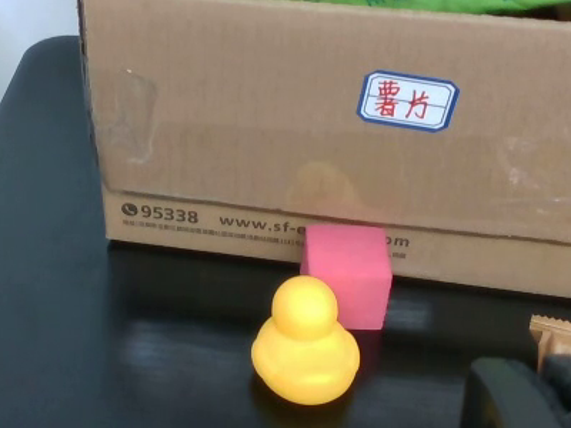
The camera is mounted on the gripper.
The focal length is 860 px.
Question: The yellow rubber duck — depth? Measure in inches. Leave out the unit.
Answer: 14.5

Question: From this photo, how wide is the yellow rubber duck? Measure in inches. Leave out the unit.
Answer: 1.7

